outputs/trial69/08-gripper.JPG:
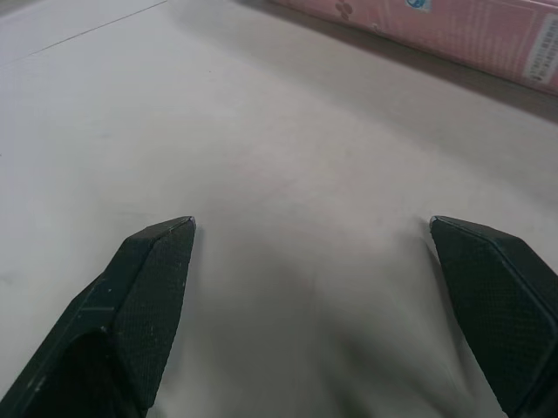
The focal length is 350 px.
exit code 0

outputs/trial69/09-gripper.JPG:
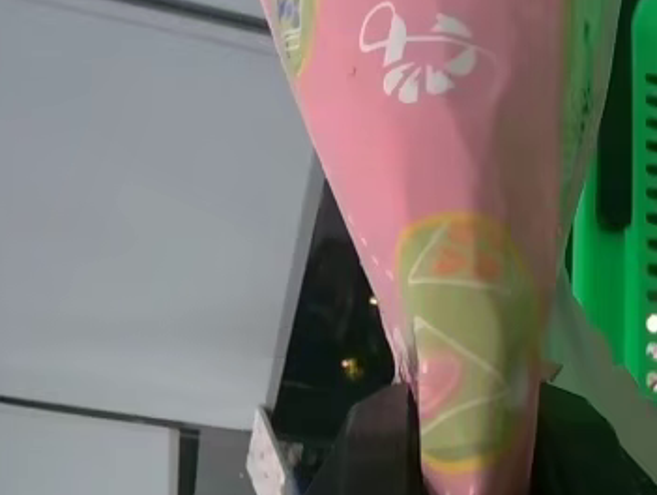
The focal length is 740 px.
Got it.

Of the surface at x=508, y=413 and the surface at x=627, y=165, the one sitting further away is the surface at x=627, y=165.
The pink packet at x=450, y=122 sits 7.8 cm from the camera.
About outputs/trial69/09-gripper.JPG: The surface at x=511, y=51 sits 8.1 cm from the camera.
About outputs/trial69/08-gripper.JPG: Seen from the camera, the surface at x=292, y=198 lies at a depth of 11.7 cm.
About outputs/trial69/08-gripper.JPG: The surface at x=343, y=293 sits 9.7 cm from the camera.
